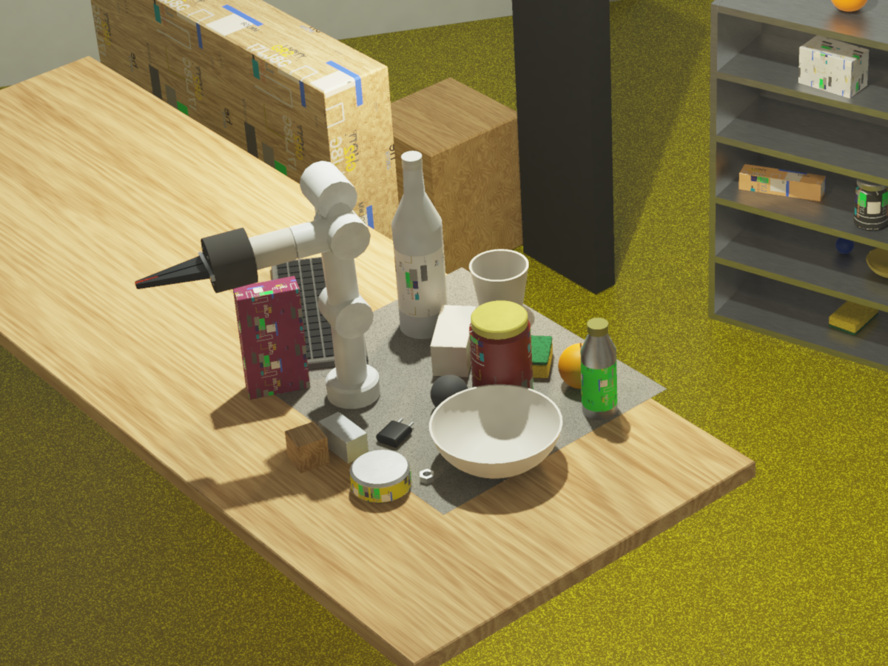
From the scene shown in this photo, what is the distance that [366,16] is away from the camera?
625.6 centimetres

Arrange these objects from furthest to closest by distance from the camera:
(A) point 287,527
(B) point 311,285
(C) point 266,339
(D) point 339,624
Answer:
(D) point 339,624 > (B) point 311,285 > (C) point 266,339 > (A) point 287,527

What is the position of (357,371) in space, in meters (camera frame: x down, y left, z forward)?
(0.056, 0.126, 3.310)

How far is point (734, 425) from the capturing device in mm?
4688

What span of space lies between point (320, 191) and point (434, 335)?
14.31 inches

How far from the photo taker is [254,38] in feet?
14.023

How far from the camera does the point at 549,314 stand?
507.5 cm

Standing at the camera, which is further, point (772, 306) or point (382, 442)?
point (772, 306)

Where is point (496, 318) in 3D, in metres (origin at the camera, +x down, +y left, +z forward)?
(-0.021, -0.075, 3.238)

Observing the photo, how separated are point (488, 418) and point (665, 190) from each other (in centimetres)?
233.6

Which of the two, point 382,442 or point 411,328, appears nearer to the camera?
point 382,442

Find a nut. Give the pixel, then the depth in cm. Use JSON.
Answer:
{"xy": [427, 476], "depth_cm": 316.7}

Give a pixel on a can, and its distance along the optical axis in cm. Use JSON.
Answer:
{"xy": [380, 476], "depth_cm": 313.3}

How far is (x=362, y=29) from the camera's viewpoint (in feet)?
20.587

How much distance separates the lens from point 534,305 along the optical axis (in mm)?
5108

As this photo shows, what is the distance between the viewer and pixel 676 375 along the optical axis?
4.849m

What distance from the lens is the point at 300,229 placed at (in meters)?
3.127

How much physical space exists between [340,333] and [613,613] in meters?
1.203

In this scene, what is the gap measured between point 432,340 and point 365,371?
11.7cm
